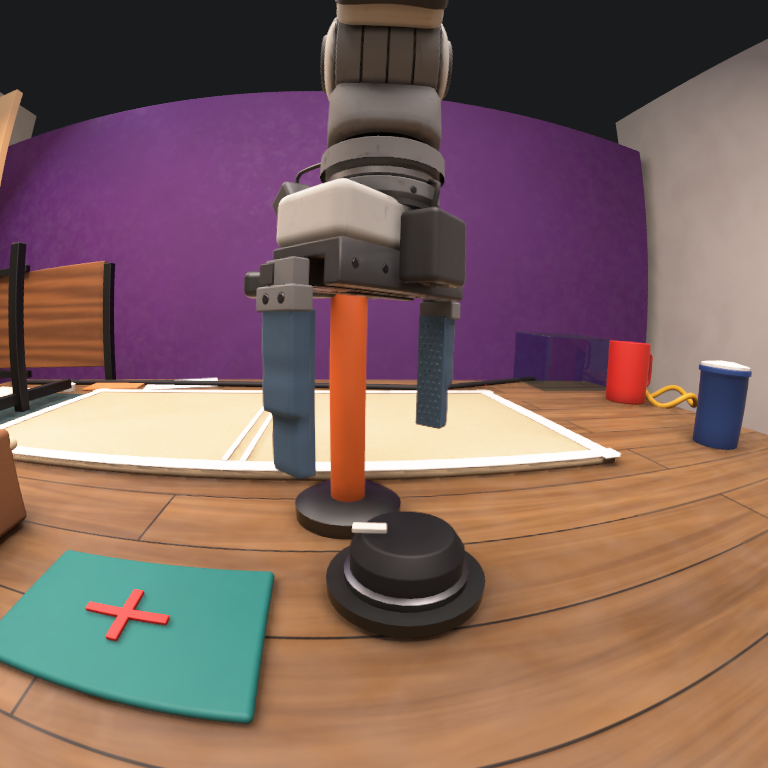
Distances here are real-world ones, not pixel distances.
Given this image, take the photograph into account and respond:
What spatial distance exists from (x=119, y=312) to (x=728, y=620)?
2.337 metres

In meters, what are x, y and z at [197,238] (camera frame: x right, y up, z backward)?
(-0.932, 0.727, -1.760)

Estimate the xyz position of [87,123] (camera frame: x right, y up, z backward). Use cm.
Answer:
(-174.0, 152.8, -153.1)

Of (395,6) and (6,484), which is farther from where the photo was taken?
(6,484)

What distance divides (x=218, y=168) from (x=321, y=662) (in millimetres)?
2135

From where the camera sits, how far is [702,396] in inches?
21.75

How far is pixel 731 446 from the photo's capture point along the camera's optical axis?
1.668 feet

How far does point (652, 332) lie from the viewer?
220.7 centimetres

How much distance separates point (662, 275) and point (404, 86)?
2646mm

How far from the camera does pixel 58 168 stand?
5.089 ft

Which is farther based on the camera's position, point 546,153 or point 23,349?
point 546,153

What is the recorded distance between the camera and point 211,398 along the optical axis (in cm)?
82.7

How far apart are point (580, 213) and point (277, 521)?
91.78 inches

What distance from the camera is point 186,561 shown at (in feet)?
0.863

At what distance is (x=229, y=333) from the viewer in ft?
6.096

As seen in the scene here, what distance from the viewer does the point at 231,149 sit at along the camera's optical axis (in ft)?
5.589

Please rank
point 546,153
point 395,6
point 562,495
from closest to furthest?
point 395,6 → point 562,495 → point 546,153

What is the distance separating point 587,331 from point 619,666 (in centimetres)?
224.4

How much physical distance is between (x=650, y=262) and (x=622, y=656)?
2757 millimetres

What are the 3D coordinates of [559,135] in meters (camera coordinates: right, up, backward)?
(1.037, 1.468, -1.889)

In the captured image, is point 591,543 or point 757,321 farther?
point 757,321

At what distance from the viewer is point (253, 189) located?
5.765ft

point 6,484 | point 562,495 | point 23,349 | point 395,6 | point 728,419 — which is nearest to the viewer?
point 395,6
